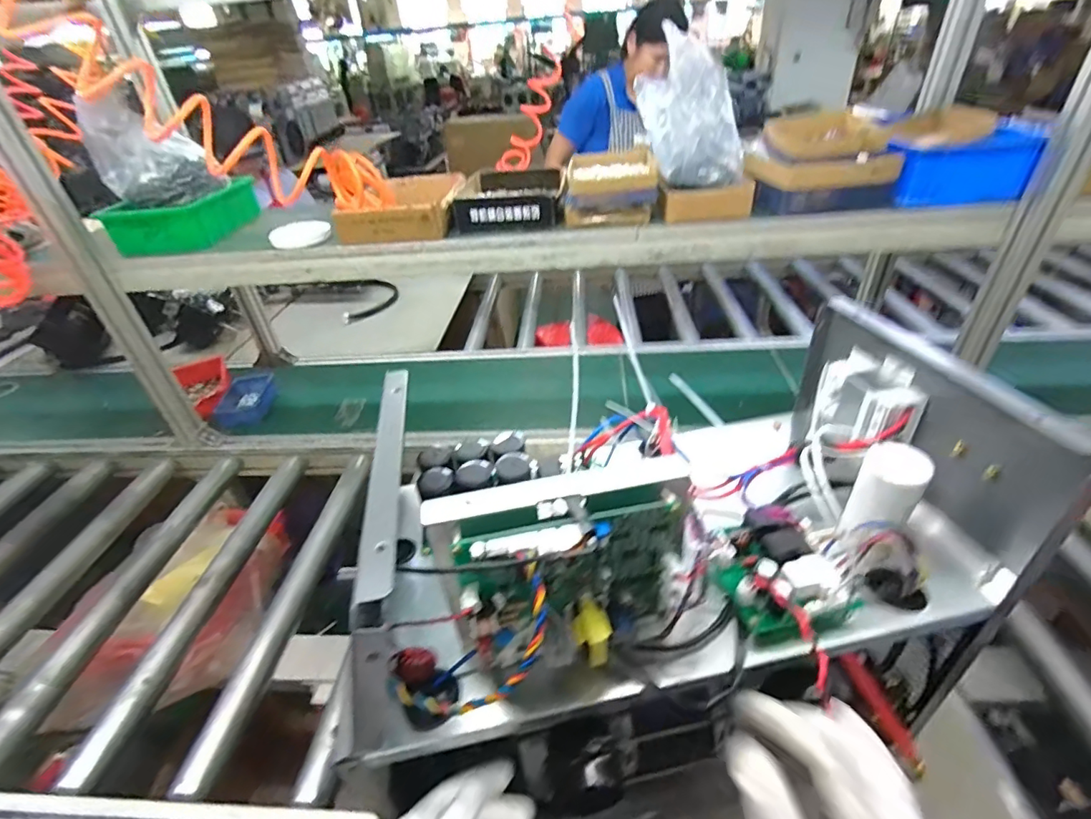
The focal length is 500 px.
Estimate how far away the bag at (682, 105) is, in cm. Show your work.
Opposite edges: (665, 22), (703, 187)
Actual size: about 26.3 cm
Size in the image = sqrt((703 - 665)^2 + (187 - 22)^2) = 169 px
Depth = focal length * actual size / size in the image = 500 * 26.3 / 169 = 77.8 cm
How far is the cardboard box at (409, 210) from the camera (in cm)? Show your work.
Opposite edges: (332, 214), (449, 206)
Actual size: about 21.1 cm
Size in the image = sqrt((449 - 332)^2 + (214 - 206)^2) = 117 px
Depth = focal length * actual size / size in the image = 500 * 21.1 / 117 = 90.2 cm
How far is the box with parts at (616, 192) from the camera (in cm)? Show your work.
Opposite edges: (562, 189), (658, 189)
Actual size: about 16.3 cm
Size in the image = 658 - 562 = 96 px
Depth = focal length * actual size / size in the image = 500 * 16.3 / 96 = 84.9 cm
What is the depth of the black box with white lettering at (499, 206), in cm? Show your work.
Opposite edges: (450, 206), (559, 199)
Actual size: about 19.1 cm
Size in the image = sqrt((559 - 450)^2 + (206 - 199)^2) = 109 px
Depth = focal length * actual size / size in the image = 500 * 19.1 / 109 = 87.6 cm
